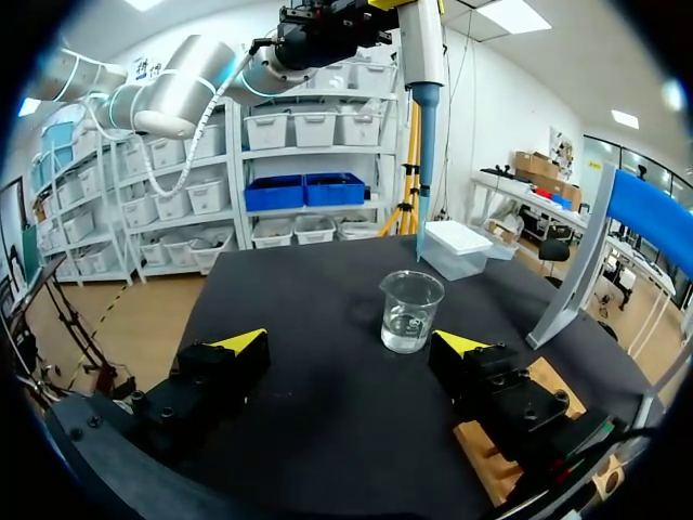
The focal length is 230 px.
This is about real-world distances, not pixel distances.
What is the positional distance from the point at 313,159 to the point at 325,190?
0.63m

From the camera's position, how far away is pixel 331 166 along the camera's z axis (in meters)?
2.01

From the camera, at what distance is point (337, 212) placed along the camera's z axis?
2124 millimetres

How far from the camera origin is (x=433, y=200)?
2.43 meters

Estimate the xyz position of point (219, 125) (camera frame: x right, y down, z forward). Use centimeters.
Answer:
(-94.6, -91.9, 125.0)

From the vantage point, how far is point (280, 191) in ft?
4.78

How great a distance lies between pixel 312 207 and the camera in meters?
1.56

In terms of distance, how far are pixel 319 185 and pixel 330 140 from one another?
0.32 meters

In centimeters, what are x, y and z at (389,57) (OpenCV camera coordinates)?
(37.0, -189.9, 159.6)

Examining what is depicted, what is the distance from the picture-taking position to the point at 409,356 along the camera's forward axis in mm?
246

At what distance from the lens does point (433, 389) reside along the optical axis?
20.3 cm

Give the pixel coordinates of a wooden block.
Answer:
(509, 456)

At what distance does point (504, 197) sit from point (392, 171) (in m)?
1.82

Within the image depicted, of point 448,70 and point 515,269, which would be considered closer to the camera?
point 515,269

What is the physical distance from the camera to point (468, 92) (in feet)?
6.28

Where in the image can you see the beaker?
[410, 312]

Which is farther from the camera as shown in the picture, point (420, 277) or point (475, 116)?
point (475, 116)

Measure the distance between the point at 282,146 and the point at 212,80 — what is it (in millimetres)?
1283

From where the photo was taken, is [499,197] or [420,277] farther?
[499,197]
